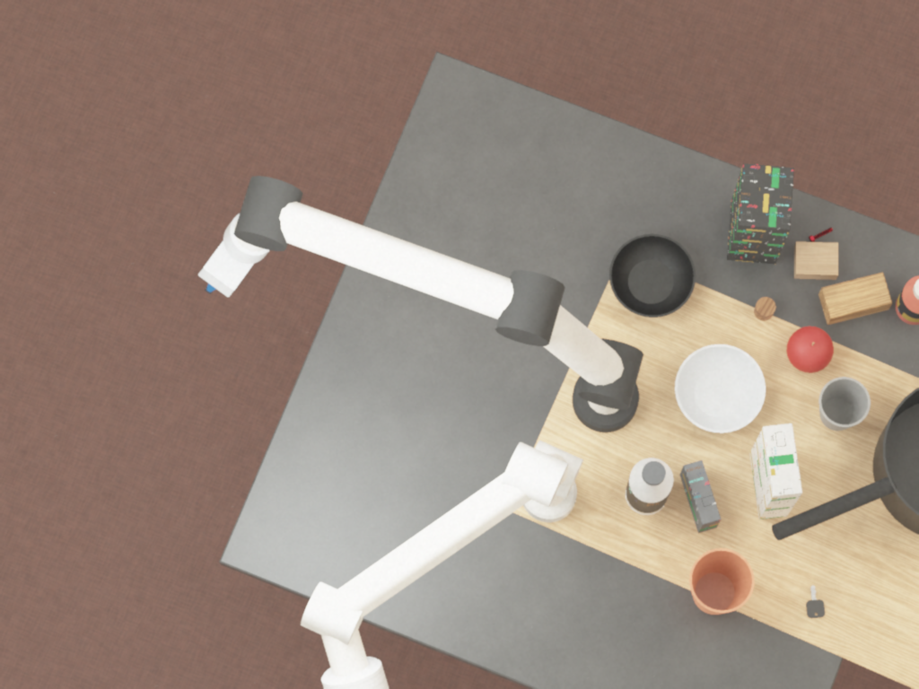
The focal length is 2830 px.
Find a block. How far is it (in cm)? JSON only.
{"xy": [816, 260], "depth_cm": 378.6}
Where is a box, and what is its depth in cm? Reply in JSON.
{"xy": [700, 496], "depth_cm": 366.7}
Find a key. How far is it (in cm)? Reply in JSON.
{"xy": [815, 606], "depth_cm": 370.1}
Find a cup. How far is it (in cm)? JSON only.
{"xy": [844, 403], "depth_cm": 376.1}
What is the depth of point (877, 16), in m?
4.706
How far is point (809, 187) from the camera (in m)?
4.640
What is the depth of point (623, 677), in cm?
368.5
